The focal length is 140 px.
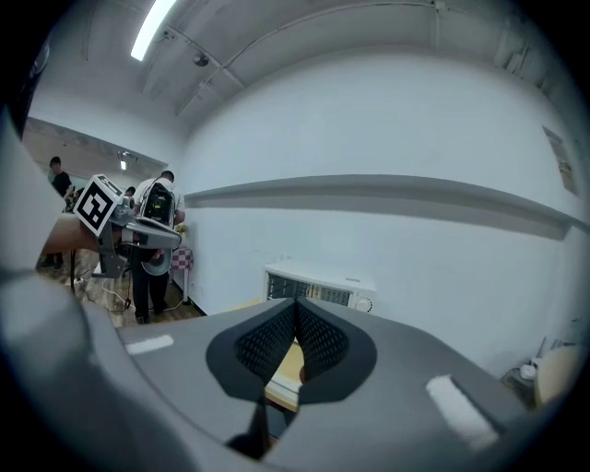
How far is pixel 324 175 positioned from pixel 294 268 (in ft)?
1.651

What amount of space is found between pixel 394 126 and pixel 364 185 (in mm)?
372

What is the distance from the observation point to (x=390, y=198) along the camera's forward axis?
675 mm

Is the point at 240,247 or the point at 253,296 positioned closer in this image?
the point at 253,296

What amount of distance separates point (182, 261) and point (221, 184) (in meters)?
1.207

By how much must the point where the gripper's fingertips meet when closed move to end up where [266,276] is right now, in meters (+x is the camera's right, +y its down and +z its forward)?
(-0.105, 0.125, 0.432)

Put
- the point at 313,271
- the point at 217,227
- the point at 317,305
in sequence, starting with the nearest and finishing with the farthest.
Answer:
the point at 317,305
the point at 313,271
the point at 217,227

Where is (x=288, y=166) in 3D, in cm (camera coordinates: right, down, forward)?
(-4.2, -40.9, 82.6)

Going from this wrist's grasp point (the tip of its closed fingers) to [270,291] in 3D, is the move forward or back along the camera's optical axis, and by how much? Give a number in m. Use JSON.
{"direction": "forward", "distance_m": 0.454}

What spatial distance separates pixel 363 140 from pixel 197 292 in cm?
224.7

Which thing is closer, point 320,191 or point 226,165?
point 320,191

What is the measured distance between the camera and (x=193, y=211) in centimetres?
173.8

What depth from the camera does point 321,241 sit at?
841mm

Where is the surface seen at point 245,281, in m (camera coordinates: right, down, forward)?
(-0.414, 0.422, 1.107)

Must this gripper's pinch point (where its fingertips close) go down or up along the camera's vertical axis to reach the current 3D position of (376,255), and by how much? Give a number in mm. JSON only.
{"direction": "down", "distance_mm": 77}

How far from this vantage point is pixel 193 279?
158.7cm

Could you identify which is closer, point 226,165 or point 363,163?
point 363,163

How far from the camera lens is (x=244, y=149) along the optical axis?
1.071m

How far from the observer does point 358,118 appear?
25.15 inches

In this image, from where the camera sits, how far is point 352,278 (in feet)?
1.514

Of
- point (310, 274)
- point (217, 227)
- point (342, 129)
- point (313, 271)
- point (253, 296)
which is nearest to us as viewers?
point (310, 274)

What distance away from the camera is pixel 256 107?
3.647 feet

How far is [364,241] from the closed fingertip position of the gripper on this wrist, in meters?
0.731

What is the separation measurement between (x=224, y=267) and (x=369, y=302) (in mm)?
1291

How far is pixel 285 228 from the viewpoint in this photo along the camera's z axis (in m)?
0.972

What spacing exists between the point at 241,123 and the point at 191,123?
2162 millimetres

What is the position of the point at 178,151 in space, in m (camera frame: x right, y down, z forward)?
(-2.349, -1.619, 2.101)
